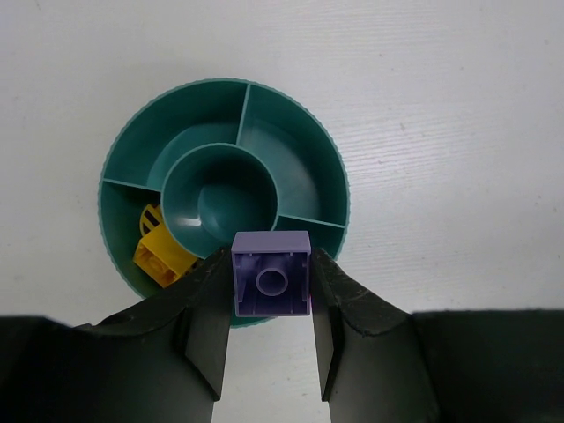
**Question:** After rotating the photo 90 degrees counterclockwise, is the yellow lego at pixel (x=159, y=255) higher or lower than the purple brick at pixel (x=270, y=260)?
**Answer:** lower

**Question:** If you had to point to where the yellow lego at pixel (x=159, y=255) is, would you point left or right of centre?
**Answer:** left

